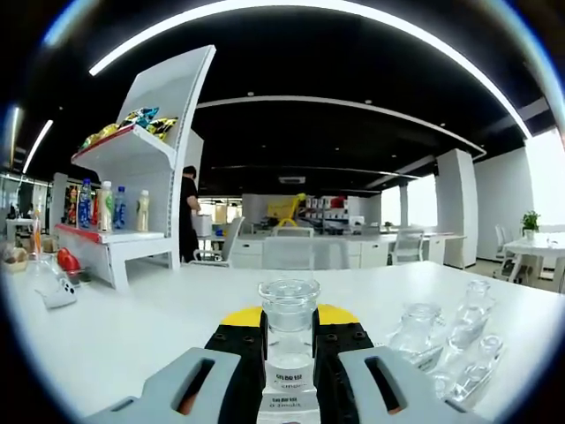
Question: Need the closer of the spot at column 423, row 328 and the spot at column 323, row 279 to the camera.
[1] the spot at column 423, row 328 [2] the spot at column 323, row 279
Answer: 1

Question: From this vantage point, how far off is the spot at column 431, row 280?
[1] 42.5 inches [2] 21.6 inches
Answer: 2

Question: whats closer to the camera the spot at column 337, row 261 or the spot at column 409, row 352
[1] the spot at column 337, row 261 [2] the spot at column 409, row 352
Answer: 2

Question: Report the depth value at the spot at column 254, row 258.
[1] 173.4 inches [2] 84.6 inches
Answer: 2

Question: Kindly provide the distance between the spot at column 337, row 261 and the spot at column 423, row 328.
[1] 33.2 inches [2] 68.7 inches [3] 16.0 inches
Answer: 1

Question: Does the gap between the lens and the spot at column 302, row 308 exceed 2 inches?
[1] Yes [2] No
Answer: 1

